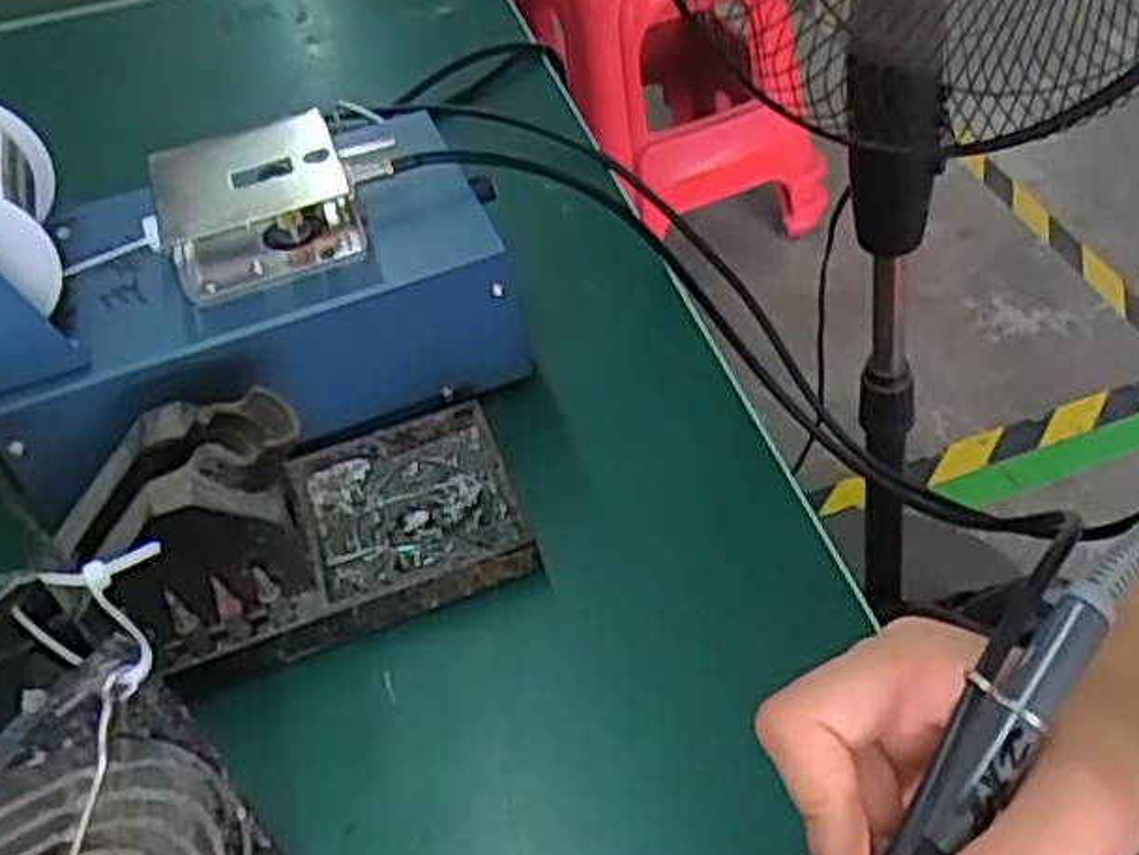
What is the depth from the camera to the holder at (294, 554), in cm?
37.3
